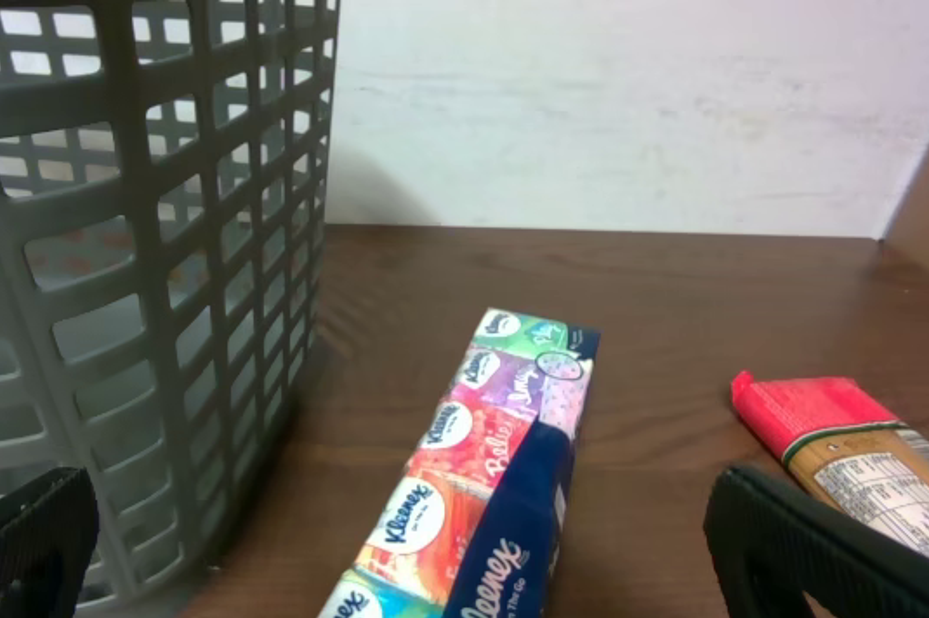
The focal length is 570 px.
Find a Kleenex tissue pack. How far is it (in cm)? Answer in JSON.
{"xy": [457, 554], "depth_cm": 21.4}
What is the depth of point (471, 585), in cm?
20.2
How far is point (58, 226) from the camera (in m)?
0.124
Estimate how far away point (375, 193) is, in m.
0.613
